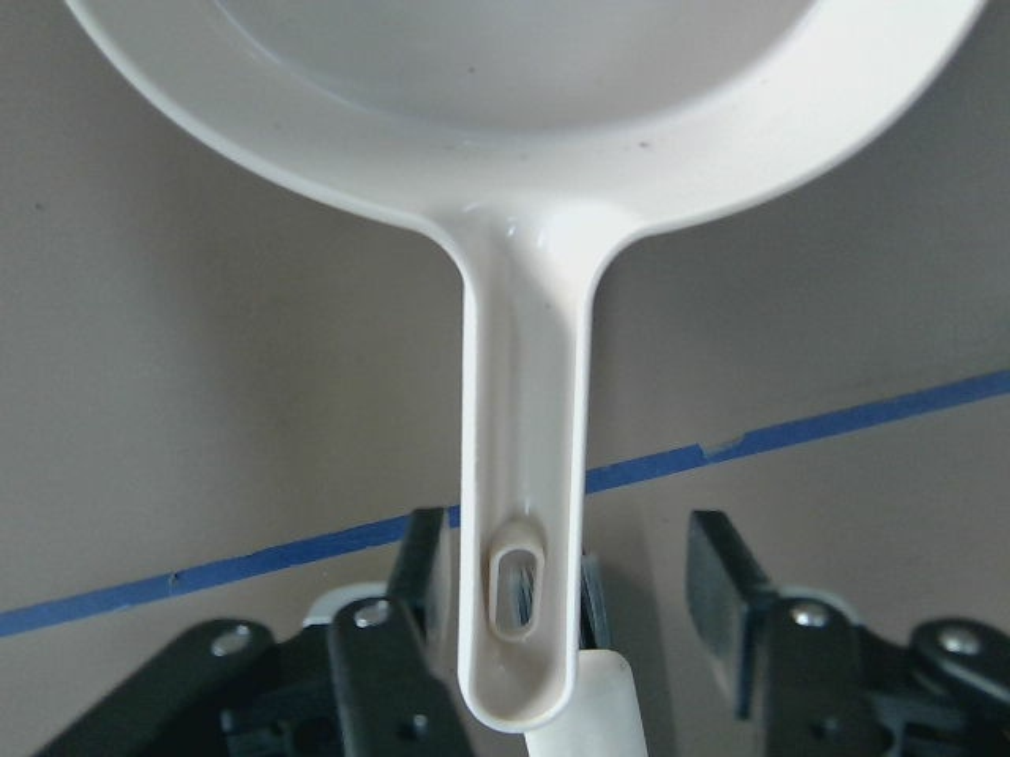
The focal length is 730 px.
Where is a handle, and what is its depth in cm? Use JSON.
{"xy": [531, 267], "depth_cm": 18.6}
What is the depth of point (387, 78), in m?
0.21
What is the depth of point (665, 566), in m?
0.27
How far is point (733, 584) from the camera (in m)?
0.12
